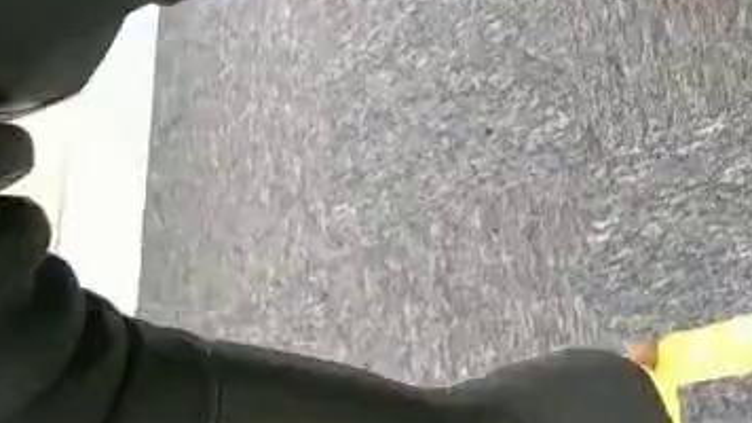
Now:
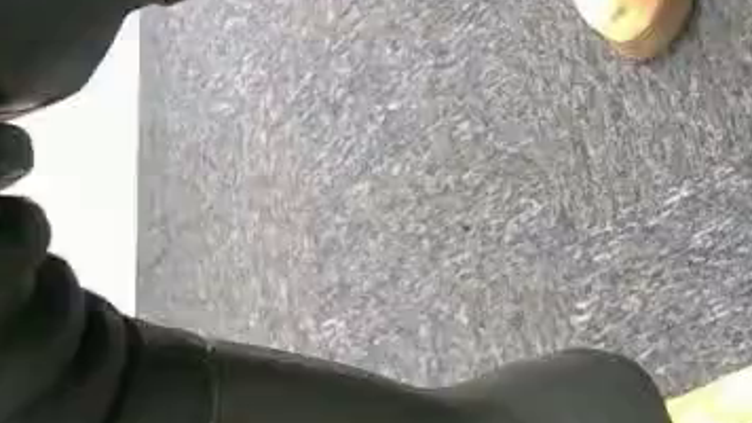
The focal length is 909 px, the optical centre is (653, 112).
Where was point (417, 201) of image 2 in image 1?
[440, 98]
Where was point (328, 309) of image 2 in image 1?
[340, 195]
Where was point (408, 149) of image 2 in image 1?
[436, 42]
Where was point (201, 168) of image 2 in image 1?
[222, 34]
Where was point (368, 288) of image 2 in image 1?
[382, 179]
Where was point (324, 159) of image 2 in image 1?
[347, 42]
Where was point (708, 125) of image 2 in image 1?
out of view
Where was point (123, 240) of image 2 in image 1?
[138, 98]
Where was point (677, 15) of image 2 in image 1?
out of view
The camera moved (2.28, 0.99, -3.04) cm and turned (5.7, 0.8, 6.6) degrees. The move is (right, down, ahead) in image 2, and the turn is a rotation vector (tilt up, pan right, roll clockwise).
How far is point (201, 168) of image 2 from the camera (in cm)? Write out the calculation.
Same point in image 1: (222, 34)
Lens distortion: small
With the camera's turn undone = (222, 34) rotated by (-5.7, -0.8, -6.6) degrees = (206, 175)
Disparity in y = 175 - 168 = 7 px, too small to triangulate
Depth ~ 129.1 cm
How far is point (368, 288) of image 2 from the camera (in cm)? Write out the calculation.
Same point in image 1: (382, 179)
Lens distortion: small
With the camera's turn undone = (382, 179) rotated by (-5.7, -0.8, -6.6) degrees = (379, 303)
Disparity in y = 303 - 288 = 15 px
Pixels from centre = 303 - 112 = 191 px
Depth = (focal length * move down - pixels from centre * move ahead) / disparity = (909 * 0.99 - 191 * (-3.04)) / 15 = (899.91 - (-580.64)) / 15 = 1480.55 / 15 = 98.7 cm
